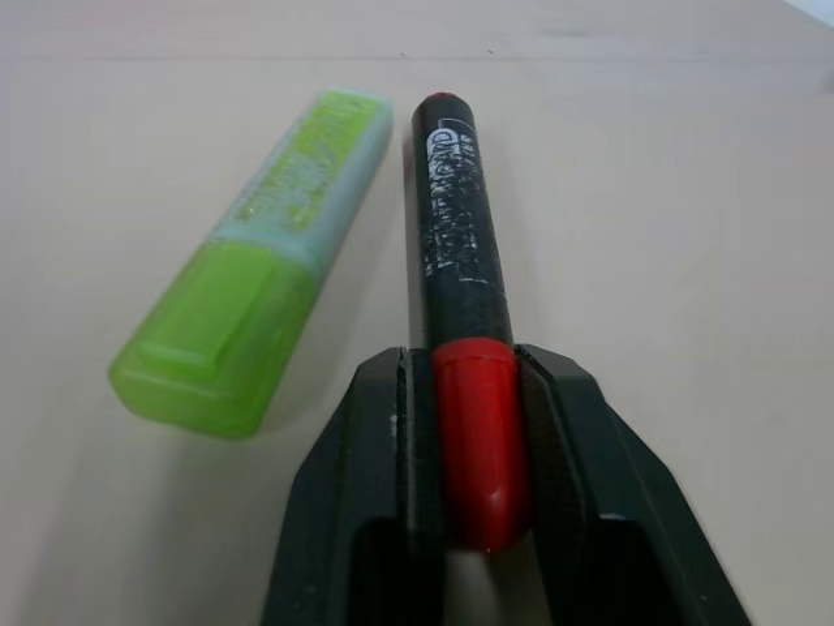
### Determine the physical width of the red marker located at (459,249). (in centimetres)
Probably around 1.5 centimetres.

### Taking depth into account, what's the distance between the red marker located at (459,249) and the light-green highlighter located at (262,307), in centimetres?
About 4.1 centimetres.

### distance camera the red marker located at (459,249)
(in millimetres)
The depth is 107 millimetres.

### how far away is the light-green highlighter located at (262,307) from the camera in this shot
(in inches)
Depth: 3.8 inches.

